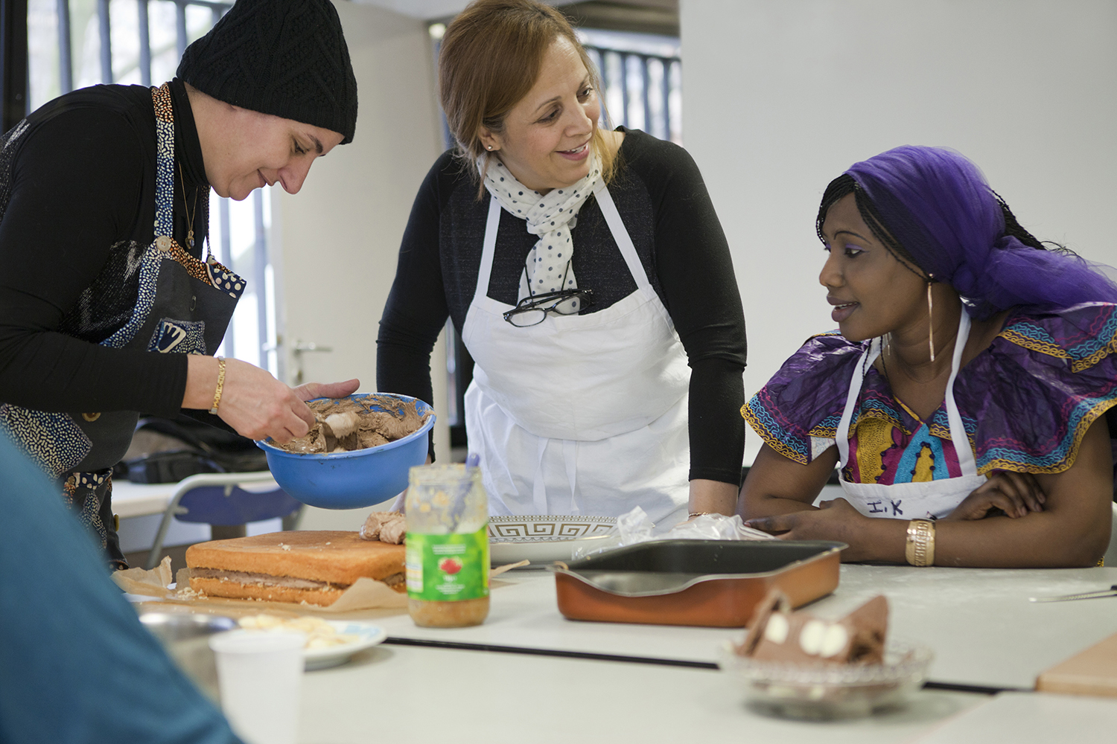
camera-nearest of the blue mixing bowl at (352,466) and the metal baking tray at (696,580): the metal baking tray
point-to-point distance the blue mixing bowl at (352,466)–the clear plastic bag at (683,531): 0.51 m
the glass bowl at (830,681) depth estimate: 1.66 m
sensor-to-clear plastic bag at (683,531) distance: 2.38 m
